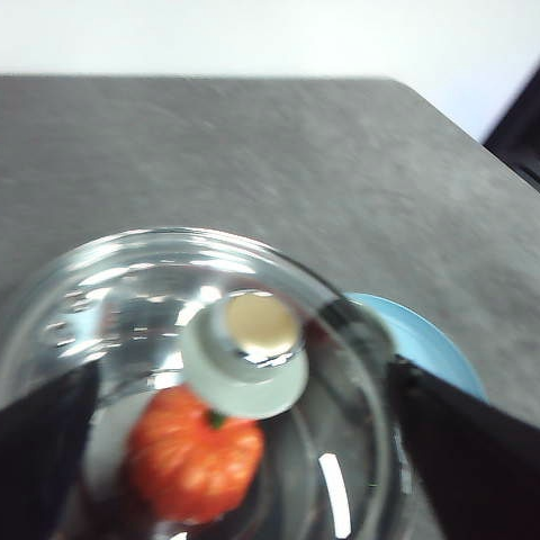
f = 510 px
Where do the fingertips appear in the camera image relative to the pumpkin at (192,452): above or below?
The fingertips appear above the pumpkin at (192,452) in the camera image.

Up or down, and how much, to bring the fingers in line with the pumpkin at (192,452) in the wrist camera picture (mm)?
114 millimeters down.

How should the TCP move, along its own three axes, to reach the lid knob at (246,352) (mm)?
1 millimeter right, 44 millimeters down, 89 millimeters forward.

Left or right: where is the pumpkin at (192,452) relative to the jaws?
Left.

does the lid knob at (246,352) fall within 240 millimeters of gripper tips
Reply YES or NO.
YES.

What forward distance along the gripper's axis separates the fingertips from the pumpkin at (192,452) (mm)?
106 millimeters.

